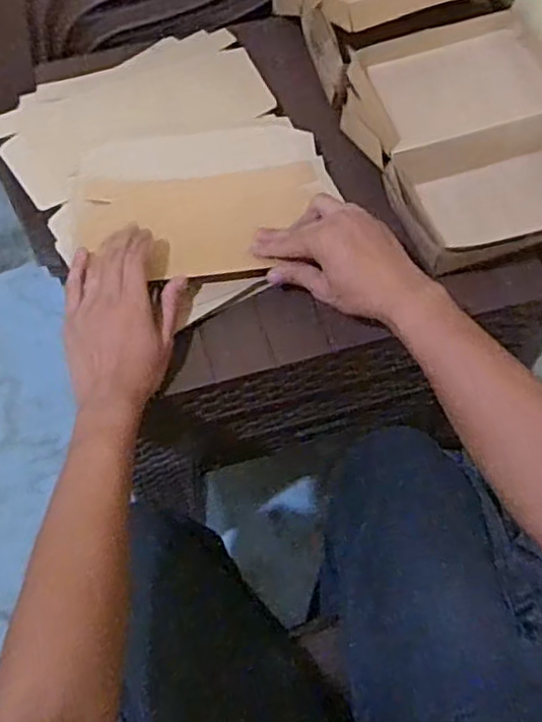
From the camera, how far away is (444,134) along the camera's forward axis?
27.30 inches

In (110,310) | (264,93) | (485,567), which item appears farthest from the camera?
(264,93)

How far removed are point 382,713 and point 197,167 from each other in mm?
548

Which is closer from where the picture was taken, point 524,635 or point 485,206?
point 524,635

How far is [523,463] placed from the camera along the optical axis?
486mm

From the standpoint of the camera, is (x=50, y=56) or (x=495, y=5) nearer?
(x=495, y=5)

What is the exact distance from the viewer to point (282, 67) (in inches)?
30.05

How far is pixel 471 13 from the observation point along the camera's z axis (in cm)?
68.7

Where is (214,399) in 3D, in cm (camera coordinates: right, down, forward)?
(-5.3, 3.5, 65.7)

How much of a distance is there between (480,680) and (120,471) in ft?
1.192

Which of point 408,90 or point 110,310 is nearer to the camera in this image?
point 110,310

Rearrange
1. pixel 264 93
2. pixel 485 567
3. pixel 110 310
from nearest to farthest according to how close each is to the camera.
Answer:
pixel 110 310 → pixel 485 567 → pixel 264 93

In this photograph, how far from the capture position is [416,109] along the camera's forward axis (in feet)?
2.281

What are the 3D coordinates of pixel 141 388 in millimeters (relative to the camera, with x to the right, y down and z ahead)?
(-107, 22, 571)

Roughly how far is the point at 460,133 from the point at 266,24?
0.921 ft

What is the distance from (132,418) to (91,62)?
50.4 centimetres

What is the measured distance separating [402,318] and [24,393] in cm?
90.7

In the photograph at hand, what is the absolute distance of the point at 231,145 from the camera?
0.719 meters

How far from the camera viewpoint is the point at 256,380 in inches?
26.04

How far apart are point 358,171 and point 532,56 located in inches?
8.00

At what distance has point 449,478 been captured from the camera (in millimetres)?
663

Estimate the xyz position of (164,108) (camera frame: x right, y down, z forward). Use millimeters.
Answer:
(-118, -281, 743)

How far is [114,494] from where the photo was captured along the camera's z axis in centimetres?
50.3
